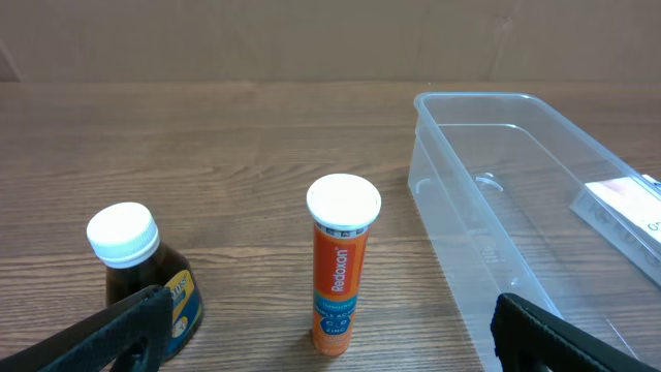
If one person said the orange tube at (341, 264) is left of the white cap at (123, 233) and another said the white cap at (123, 233) is left of the orange tube at (341, 264), which claim would be wrong, the second claim or the first claim?
Options: the first claim | the second claim
the first claim
If a perception system reported the white cap at (123, 233)'s side relative to the gripper in the camera view without error, which side would it report, right or left?
Options: left | right
left
